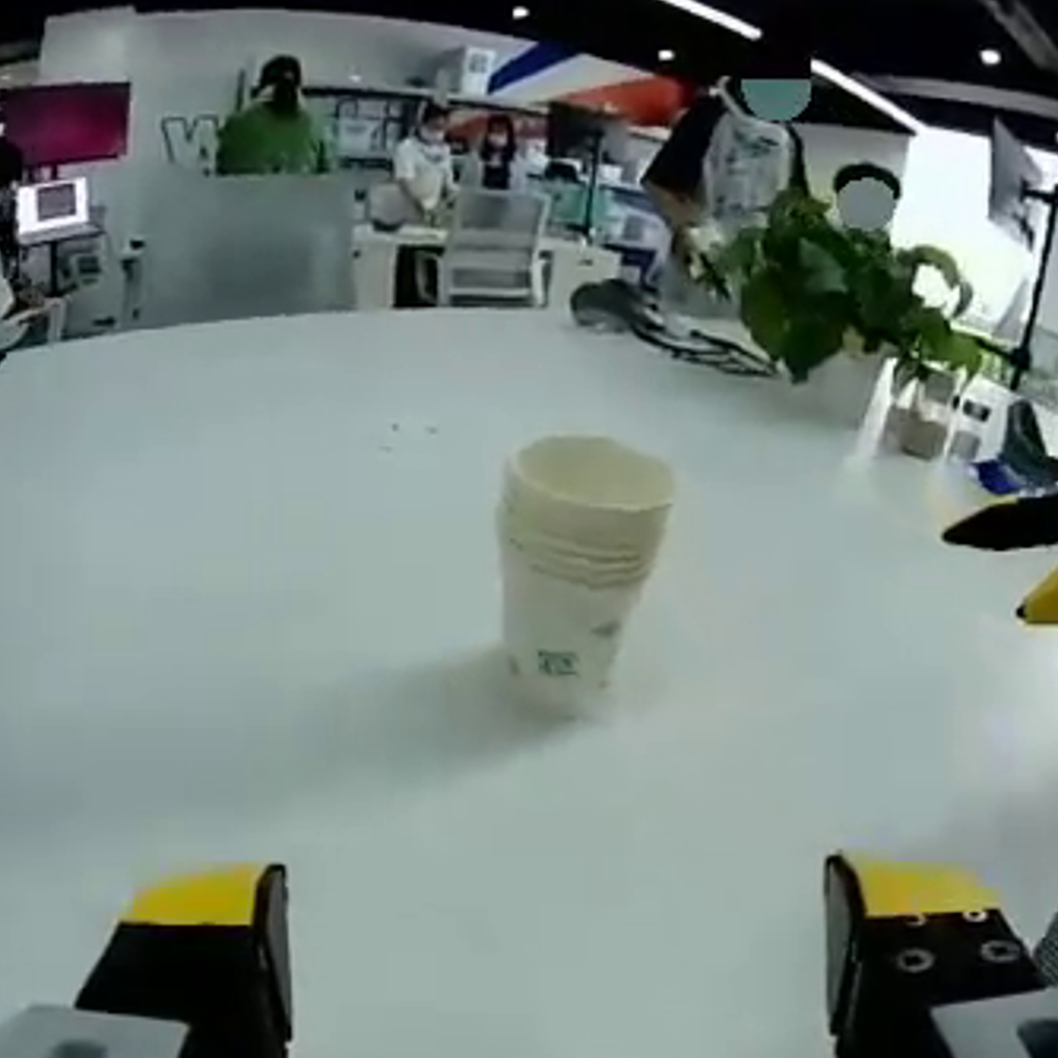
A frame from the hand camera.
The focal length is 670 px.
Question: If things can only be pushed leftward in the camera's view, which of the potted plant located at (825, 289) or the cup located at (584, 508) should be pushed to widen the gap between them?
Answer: the cup

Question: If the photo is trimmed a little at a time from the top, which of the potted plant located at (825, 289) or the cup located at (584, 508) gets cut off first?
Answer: the potted plant

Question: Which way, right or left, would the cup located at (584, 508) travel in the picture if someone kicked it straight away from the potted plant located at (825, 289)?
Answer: left

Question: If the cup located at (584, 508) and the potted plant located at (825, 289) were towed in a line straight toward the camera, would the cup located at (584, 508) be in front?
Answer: yes

